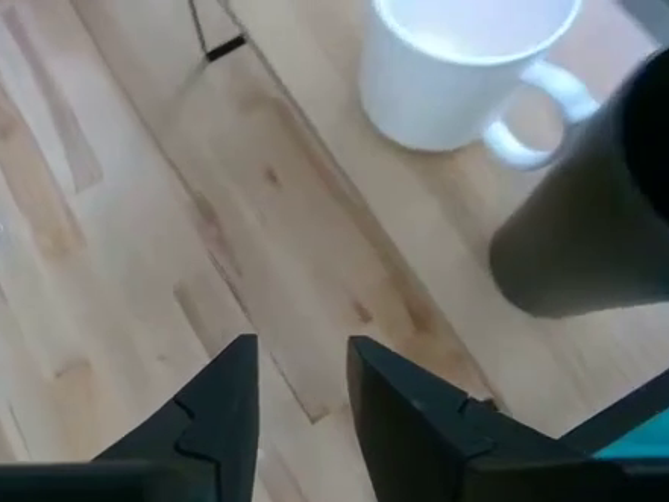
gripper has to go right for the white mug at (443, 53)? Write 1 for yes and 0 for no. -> 1
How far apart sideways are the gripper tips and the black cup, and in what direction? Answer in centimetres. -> 9.4 centimetres right.
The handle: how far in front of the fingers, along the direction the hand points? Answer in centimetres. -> 12.2 centimetres.
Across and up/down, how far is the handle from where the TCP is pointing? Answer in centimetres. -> 10.3 centimetres right, 6.1 centimetres up.
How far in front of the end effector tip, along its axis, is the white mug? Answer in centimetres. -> 12.1 centimetres.
